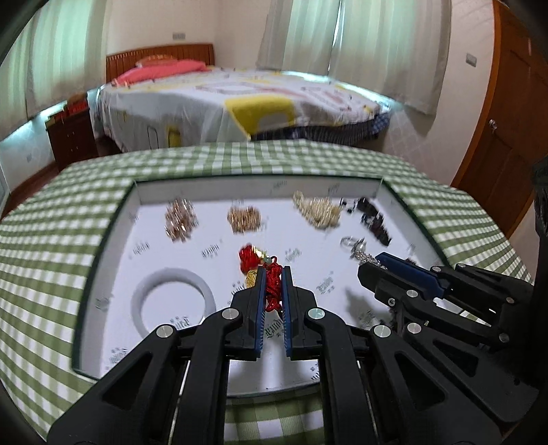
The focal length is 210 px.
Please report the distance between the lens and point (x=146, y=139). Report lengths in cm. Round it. 67 cm
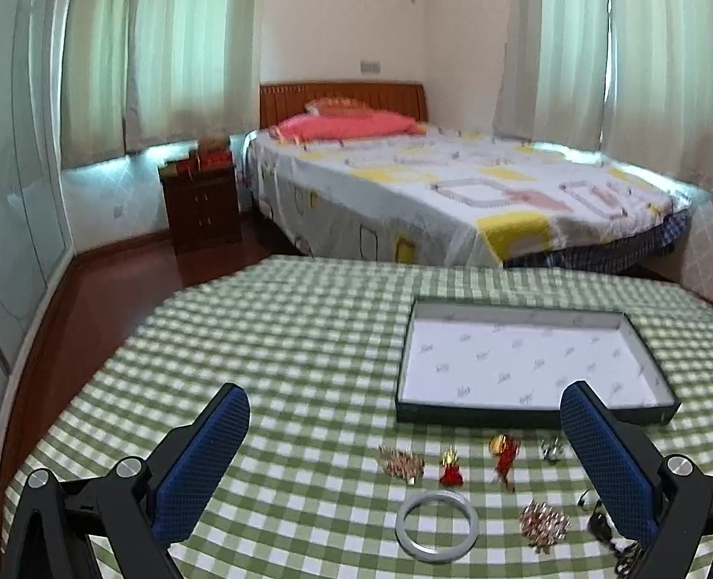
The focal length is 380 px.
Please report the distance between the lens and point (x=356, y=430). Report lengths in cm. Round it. 37 cm
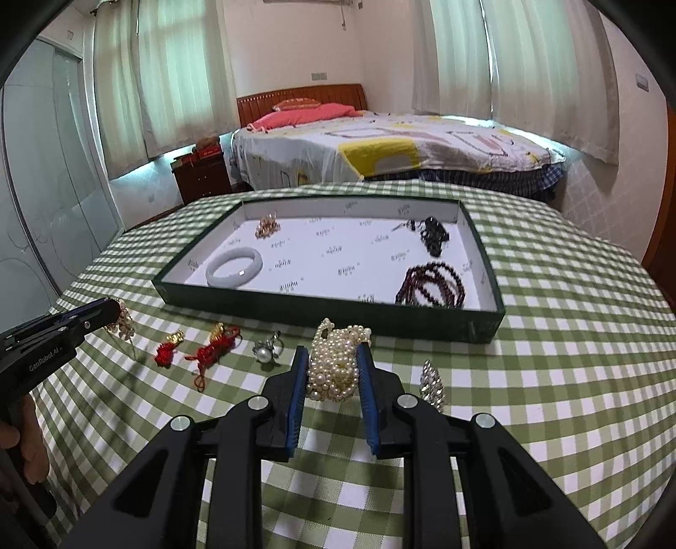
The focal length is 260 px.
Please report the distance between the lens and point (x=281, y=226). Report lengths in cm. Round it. 36 cm
